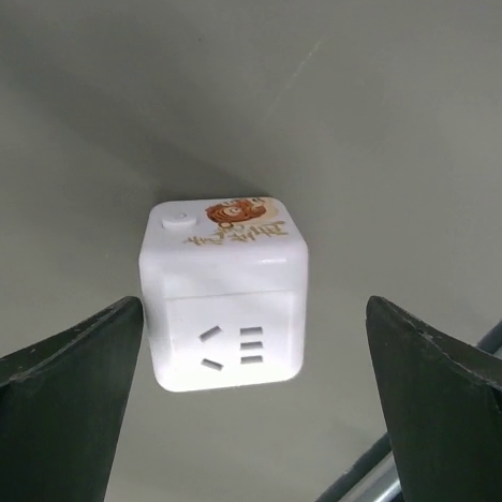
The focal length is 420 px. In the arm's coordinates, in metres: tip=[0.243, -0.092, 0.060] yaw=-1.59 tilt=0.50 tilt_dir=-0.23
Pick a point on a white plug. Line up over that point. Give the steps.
White plug: pixel (223, 263)
Spot straight below the gripper: (254, 305)
Gap right in the picture ≈ -0.010 m
Gap up in the picture ≈ 0.020 m
Picture right, in the arm's axes = (cos(yaw), sin(yaw)) = (cos(-1.59), sin(-1.59)) = (-0.019, -1.000)
Picture up, in the arm's axes = (-sin(yaw), cos(yaw)) = (1.000, -0.019)
Move = gap right · picture right + gap up · picture up = -0.010 · (-0.019, -1.000) + 0.020 · (1.000, -0.019) = (0.020, 0.010) m
New position = tip + move = (0.243, -0.092) + (0.020, 0.010) = (0.263, -0.082) m
Distance to move = √(0.020² + 0.010²) = 0.022 m
Lined up before moving (within 0.02 m)? 0.022 ≥ 0.02, so no
